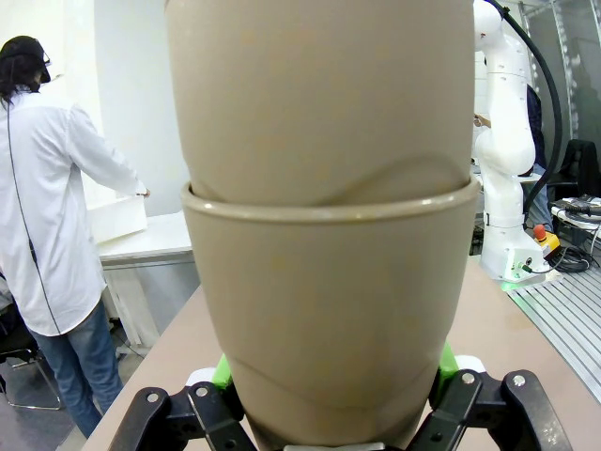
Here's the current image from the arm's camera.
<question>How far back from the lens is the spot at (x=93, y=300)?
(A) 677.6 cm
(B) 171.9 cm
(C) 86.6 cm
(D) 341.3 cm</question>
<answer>(C)</answer>
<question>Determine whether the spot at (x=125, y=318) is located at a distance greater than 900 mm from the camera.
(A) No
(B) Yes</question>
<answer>(B)</answer>
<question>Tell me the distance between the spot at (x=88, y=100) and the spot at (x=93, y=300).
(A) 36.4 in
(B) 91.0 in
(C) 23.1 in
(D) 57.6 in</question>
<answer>(D)</answer>
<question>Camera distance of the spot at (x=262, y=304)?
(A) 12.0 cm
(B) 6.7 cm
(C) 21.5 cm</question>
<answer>(B)</answer>
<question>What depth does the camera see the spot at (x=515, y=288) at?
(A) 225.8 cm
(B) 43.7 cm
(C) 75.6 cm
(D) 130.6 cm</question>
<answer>(C)</answer>
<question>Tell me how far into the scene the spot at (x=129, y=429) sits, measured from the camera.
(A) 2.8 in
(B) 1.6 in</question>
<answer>(A)</answer>
